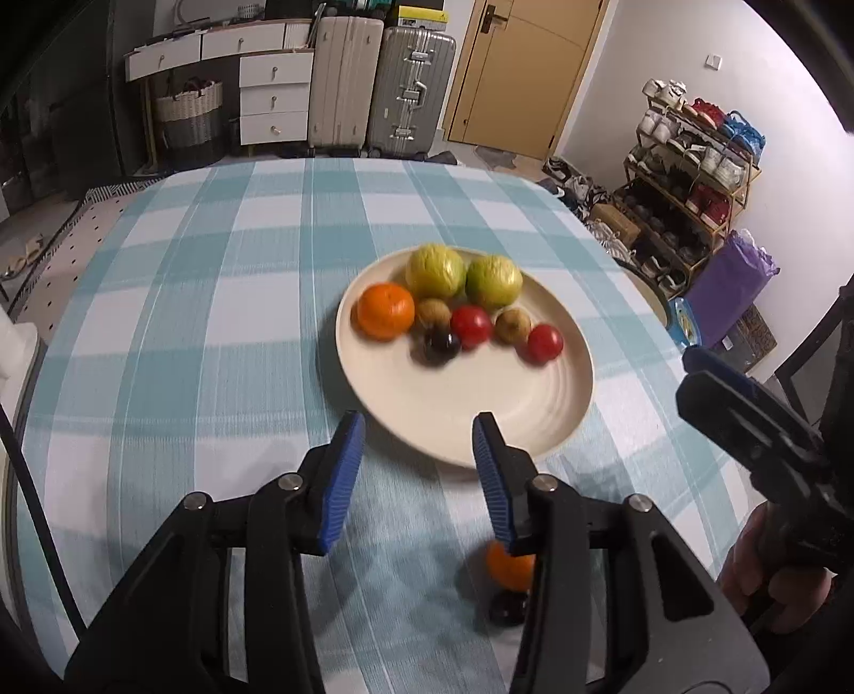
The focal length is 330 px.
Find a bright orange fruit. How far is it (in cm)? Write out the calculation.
Pixel: (387, 307)
Endpoints: (356, 311), (414, 311)
Span in the image = 414 − 356 = 58 px
Actual span ≈ 4.0 cm
Depth = focal length × actual span / span in the image = 330 × 4.0 / 58 = 22.8 cm
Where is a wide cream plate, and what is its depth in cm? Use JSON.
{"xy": [428, 405], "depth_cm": 21.3}
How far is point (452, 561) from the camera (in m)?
0.15
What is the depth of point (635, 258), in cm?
140.3
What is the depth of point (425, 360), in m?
0.23
